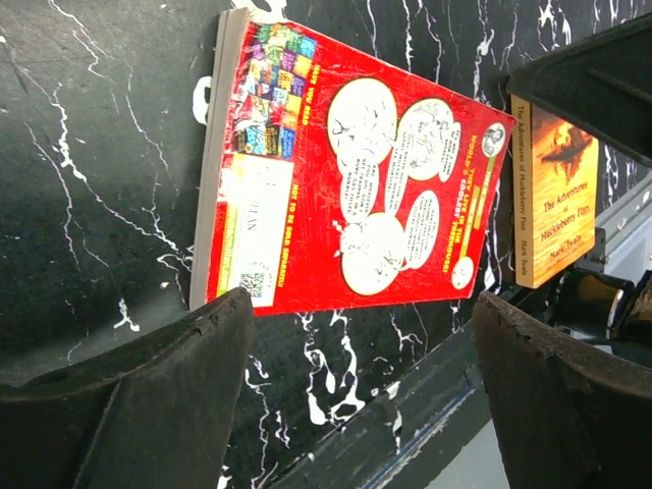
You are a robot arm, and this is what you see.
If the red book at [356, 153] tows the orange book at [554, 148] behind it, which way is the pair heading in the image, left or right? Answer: left
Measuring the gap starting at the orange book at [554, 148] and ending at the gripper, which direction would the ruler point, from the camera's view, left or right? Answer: left
